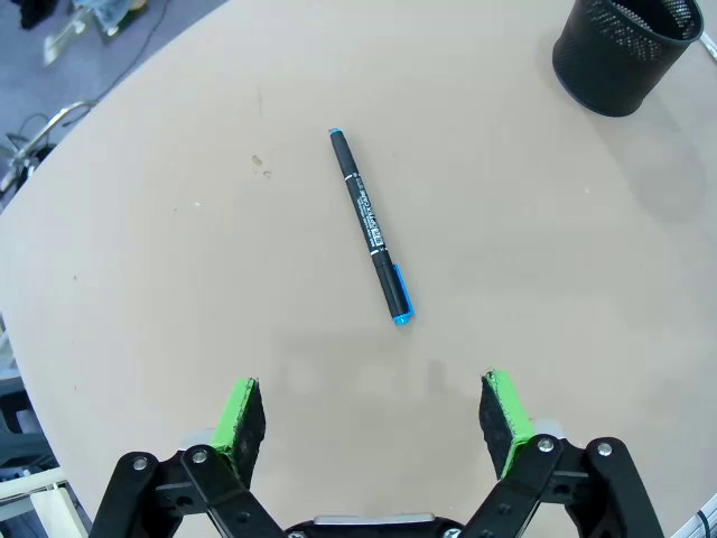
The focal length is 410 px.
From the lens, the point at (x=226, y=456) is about 9.8 centimetres away.
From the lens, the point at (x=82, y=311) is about 28.4 centimetres away.
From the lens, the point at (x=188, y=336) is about 26.6 centimetres away.
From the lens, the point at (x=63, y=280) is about 29.1 centimetres away.
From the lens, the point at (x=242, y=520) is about 7.4 centimetres away.
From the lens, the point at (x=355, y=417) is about 24.4 centimetres away.
